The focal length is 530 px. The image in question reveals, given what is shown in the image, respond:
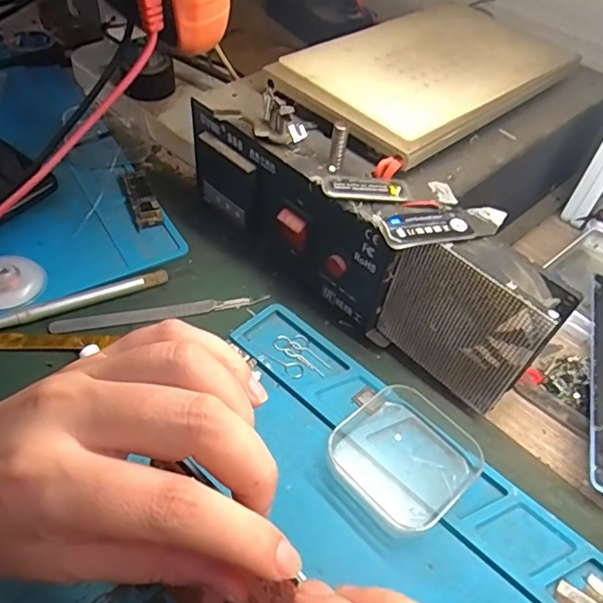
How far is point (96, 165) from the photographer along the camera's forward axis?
41.3 cm

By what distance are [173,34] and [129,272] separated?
14.3cm

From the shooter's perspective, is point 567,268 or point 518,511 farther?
point 567,268

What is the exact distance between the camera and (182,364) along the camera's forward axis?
16.7 centimetres

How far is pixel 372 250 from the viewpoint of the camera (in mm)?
279

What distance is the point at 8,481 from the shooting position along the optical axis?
14.5 centimetres

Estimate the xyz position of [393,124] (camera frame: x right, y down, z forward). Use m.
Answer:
(0.049, -0.095, 0.293)

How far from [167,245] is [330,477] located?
195mm

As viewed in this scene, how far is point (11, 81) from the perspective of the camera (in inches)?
18.84

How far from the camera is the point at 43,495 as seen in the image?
143mm

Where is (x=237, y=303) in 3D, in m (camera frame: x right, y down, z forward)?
(-0.040, 0.002, 0.336)

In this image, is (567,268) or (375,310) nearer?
(375,310)

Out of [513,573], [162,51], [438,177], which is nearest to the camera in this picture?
[513,573]

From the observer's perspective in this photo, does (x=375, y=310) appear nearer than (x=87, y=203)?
Yes

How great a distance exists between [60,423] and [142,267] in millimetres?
200

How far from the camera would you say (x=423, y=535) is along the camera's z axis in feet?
0.807

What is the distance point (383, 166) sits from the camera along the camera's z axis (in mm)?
286

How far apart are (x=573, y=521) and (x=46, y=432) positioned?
24.5 centimetres

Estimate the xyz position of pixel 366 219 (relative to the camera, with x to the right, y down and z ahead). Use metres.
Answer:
(0.032, -0.040, 0.270)

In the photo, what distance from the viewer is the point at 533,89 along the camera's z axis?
34.4cm

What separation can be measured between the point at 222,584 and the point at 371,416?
0.134m

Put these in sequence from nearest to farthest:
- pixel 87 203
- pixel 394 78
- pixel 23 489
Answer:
1. pixel 23 489
2. pixel 394 78
3. pixel 87 203

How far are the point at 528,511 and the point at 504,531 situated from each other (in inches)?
0.67
